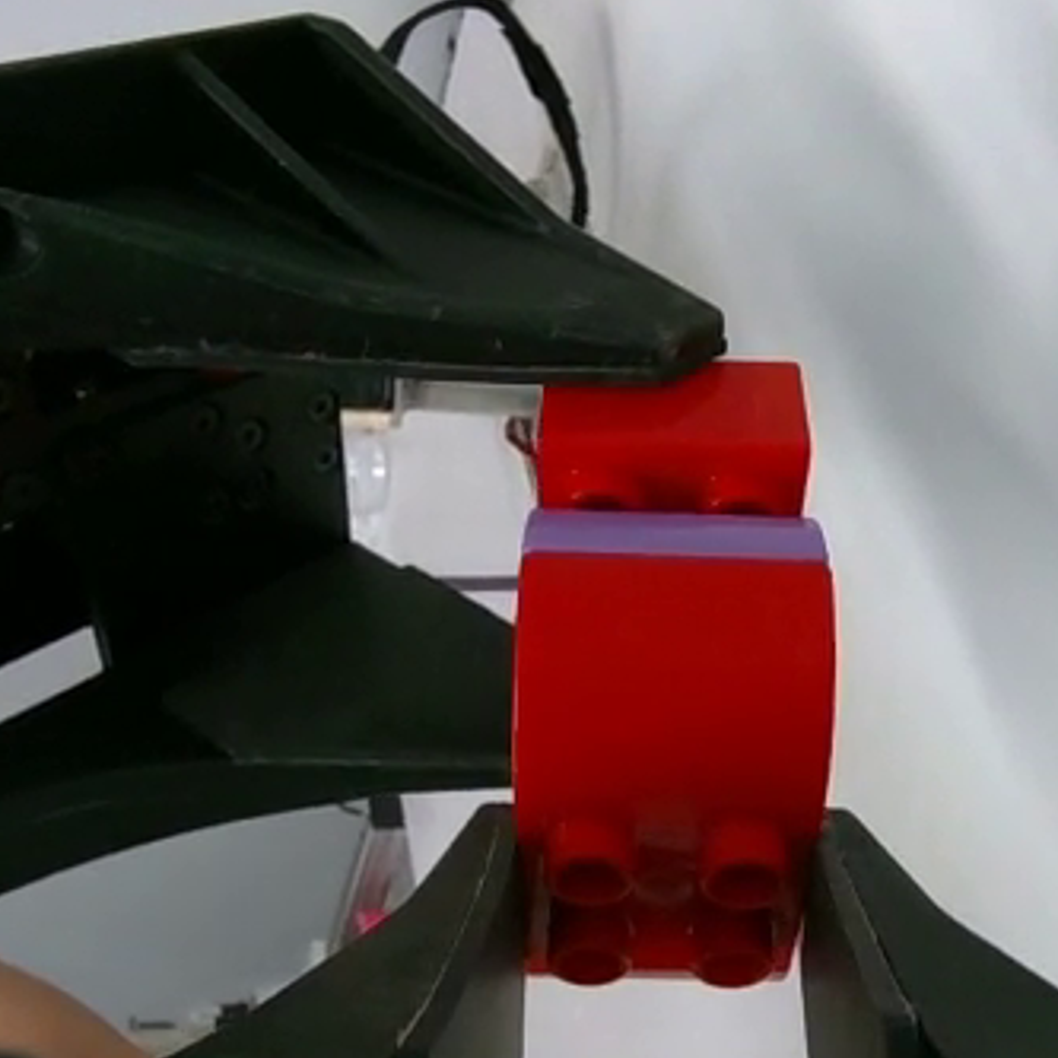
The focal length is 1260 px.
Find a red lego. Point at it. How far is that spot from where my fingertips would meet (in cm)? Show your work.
Where the fingertips would meet: at (669, 839), depth ≈ 14.9 cm
Red lego: at (716, 443), depth ≈ 14.2 cm
Ahead = object depth − fingertip depth = 14.2 − 14.9 = -0.7 cm
Right of the fingertips ≈ 0.5 cm
Down from the fingertips ≈ -4.6 cm
Total distance = √(ahead² + right² + down²) = √((-0.7)² + 0.5² + (-4.6)²) = 4.7 cm
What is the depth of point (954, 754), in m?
0.351
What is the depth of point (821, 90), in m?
0.408
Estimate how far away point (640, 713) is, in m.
0.124
